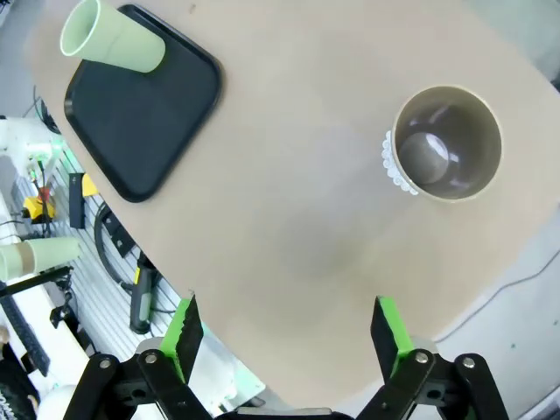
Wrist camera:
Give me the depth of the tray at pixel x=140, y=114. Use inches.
18.2 inches
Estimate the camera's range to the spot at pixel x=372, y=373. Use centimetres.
39.6 centimetres
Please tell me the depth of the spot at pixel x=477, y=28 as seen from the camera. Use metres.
0.302 metres
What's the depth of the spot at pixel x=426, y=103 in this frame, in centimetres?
23.7 centimetres
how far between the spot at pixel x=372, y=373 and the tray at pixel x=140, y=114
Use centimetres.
53.0 centimetres
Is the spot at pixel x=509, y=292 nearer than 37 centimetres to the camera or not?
no
